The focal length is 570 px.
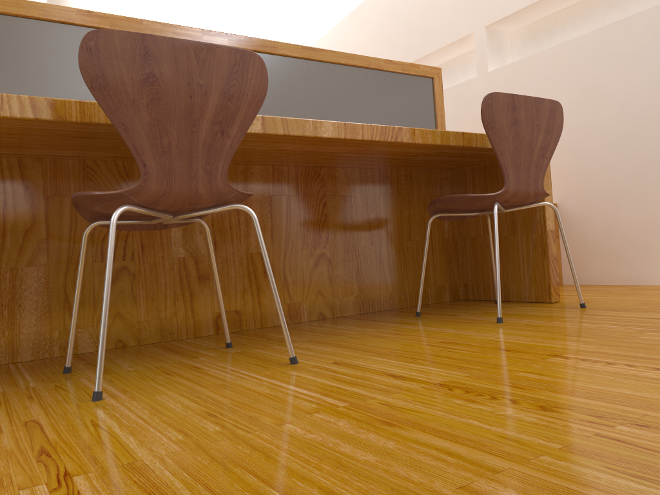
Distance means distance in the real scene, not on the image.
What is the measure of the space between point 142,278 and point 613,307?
150 cm

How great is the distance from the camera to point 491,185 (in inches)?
90.3

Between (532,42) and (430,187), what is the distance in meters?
1.45

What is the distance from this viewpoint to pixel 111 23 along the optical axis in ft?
5.78

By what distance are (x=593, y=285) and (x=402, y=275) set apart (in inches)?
42.6

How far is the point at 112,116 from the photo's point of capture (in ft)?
3.58

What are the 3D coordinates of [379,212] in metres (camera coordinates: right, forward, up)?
(0.20, 2.25, 0.14)

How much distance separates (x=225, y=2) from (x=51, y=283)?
5424mm

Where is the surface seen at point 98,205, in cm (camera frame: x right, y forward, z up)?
(-47, 117, 9)

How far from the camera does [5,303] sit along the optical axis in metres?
1.54

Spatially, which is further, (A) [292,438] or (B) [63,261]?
(B) [63,261]

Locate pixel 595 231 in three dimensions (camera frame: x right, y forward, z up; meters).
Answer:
(1.28, 2.75, 0.08)

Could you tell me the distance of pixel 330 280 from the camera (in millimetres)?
2105

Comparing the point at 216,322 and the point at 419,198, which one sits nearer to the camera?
the point at 216,322

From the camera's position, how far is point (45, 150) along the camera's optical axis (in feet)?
4.91

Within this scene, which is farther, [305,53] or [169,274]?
[305,53]

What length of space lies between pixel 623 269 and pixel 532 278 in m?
0.77

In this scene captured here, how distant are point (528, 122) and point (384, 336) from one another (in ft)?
2.69

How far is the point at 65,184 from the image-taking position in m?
1.63

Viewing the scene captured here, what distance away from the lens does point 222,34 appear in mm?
1961

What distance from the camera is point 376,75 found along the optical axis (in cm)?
233

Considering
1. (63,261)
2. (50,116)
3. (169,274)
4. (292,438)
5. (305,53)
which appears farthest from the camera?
(305,53)

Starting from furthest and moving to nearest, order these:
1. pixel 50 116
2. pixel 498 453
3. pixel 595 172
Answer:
1. pixel 595 172
2. pixel 50 116
3. pixel 498 453
